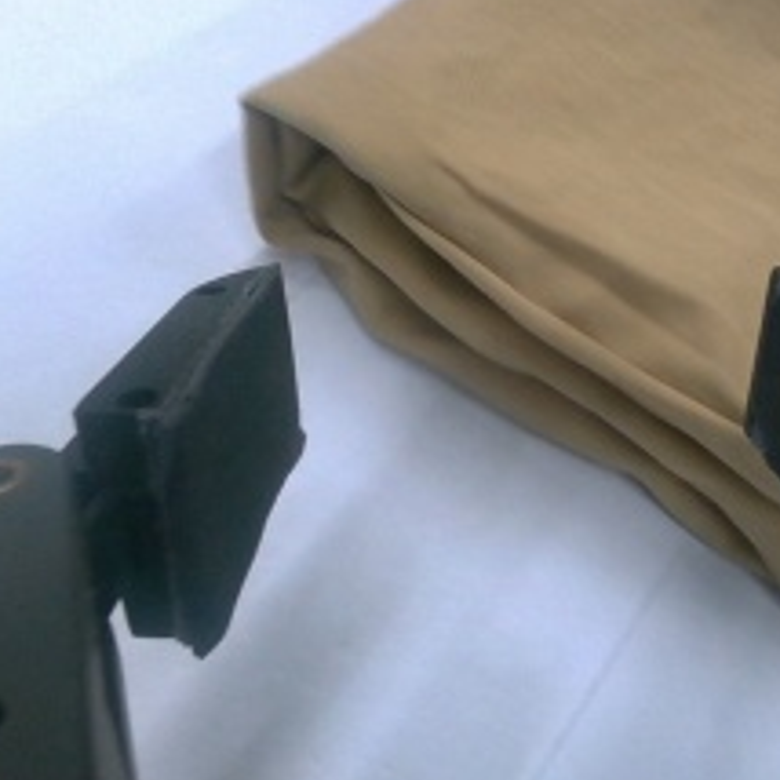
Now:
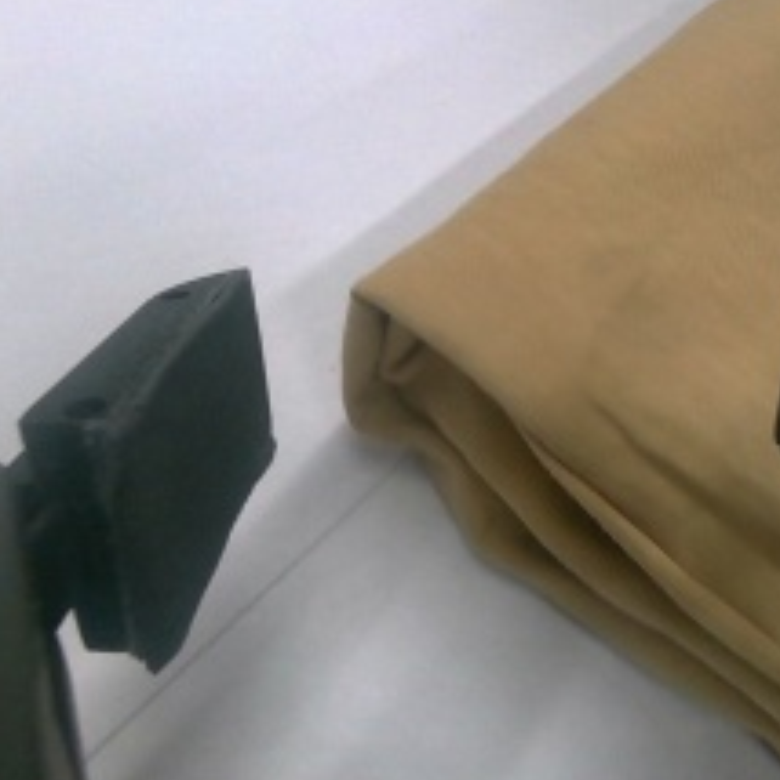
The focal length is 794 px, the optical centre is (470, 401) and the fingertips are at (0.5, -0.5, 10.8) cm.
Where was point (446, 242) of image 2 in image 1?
[323, 60]
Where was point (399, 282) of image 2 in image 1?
[277, 88]
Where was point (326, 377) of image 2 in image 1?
[238, 208]
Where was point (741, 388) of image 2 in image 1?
[588, 170]
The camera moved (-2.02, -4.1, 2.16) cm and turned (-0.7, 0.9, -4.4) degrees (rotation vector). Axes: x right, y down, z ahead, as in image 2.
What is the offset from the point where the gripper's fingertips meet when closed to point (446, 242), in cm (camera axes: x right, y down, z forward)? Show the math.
Match in image 1: (323, 60)
Lens distortion: small
With the camera's turn undone = (323, 60) rotated by (0.7, -0.9, 4.4) degrees = (336, 37)
Shift in y = 37 - 242 = -205 px
Pixels from centre = 37 - 401 = -364 px
Depth = (focal length * move down - pixels from centre * move ahead) / shift = (794 * (-4.1) - (-364) * 2.16) / (-205) = (-3255.4 - (-786.24)) / (-205) = -2469.16 / (-205) = 12.0 cm
Right of the camera = (x - centre x) * depth / focal length = (446 - 470) * 12.0 / 794 = -0.4 cm
Down from the camera = (y - centre y) * depth / focal length = (242 - 401) * 12.0 / 794 = -2.4 cm
Offset = (right, down, depth) - fingertips = (-0.4, -2.4, 12.0) - (0.5, -0.5, 10.8) = (-0.9, -1.9, 1.2) cm
Would the fingertips close on that exact spot? no
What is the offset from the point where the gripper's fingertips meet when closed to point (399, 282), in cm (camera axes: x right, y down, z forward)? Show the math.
Match in image 1: (277, 88)
Lens distortion: small
With the camera's turn undone = (277, 88) rotated by (0.7, -0.9, 4.4) degrees = (288, 61)
Shift in y = 61 - 282 = -221 px
Pixels from centre = 61 - 401 = -340 px
Depth = (focal length * move down - pixels from centre * move ahead) / shift = (794 * (-4.1) - (-340) * 2.16) / (-221) = (-3255.4 - (-734.4)) / (-221) = -2521 / (-221) = 11.4 cm
Right of the camera = (x - centre x) * depth / focal length = (399 - 470) * 11.4 / 794 = -1.0 cm
Down from the camera = (y - centre y) * depth / focal length = (282 - 401) * 11.4 / 794 = -1.7 cm
Offset = (right, down, depth) - fingertips = (-1.0, -1.7, 11.4) - (0.5, -0.5, 10.8) = (-1.5, -1.2, 0.6) cm
Would the fingertips close on that exact spot? maybe
